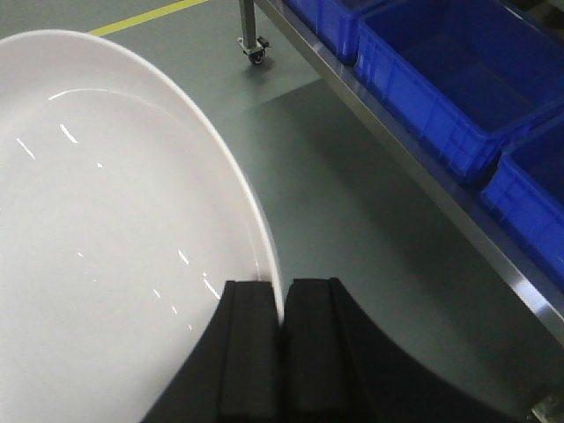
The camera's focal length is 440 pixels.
distance from camera to the spot at (141, 129)? roughly 0.16 m
In this picture, how far from the camera is the spot at (342, 205)? roughly 1.36 m
Depth of the spot at (394, 256) from the viewer? roughly 1.25 m
At what distance from the camera does the spot at (103, 147) appear? roughly 0.17 m
What is the distance between the camera and the spot at (91, 220)? roughly 0.17 m
Can you estimate how far the spot at (418, 189) is from the spot at (342, 205)? roughly 0.25 m
So how far away from us is the spot at (418, 189) in this picture? roughly 1.39 m
Where along the depth axis is the spot at (322, 162), counting from the camera? roughly 1.46 m
